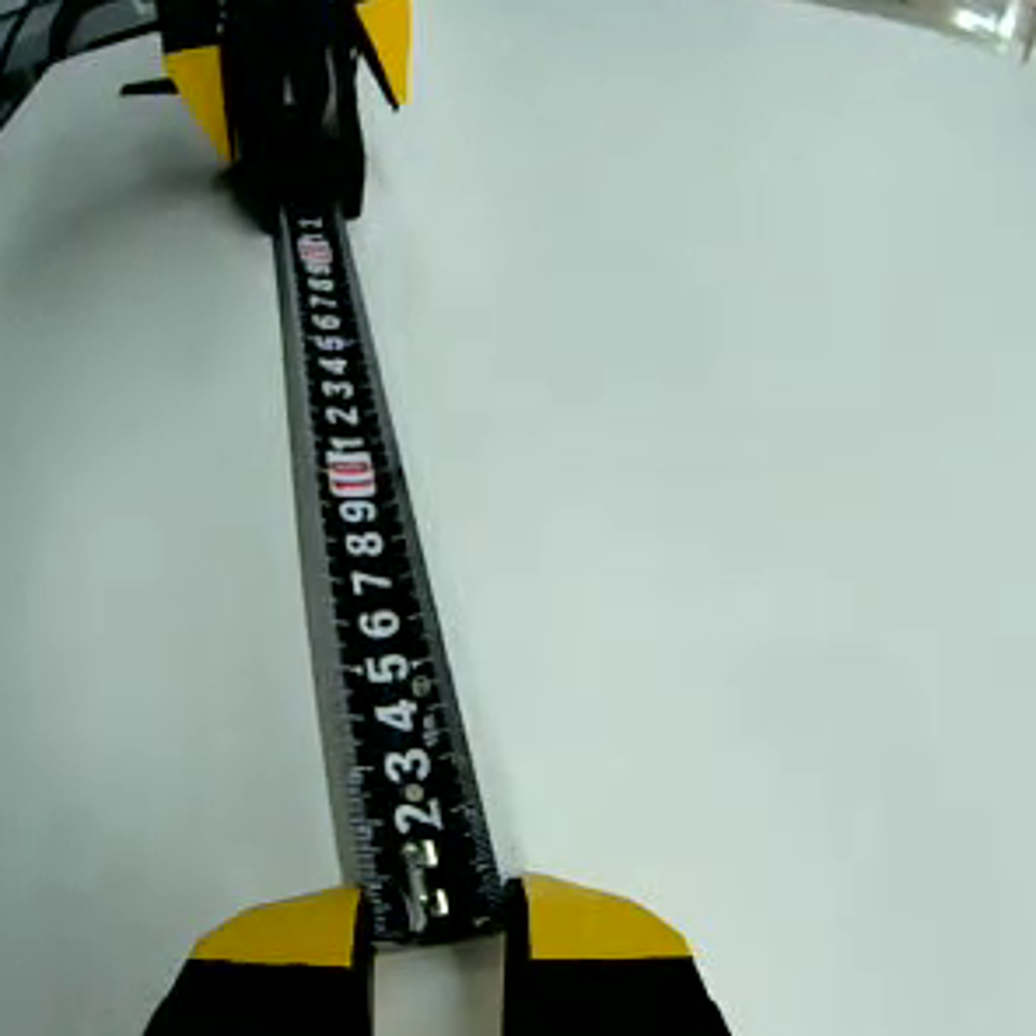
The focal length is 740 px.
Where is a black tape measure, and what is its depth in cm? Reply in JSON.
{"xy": [414, 827], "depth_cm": 12.1}
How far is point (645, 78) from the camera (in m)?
0.312
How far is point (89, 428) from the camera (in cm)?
19.1
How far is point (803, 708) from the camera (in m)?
0.141
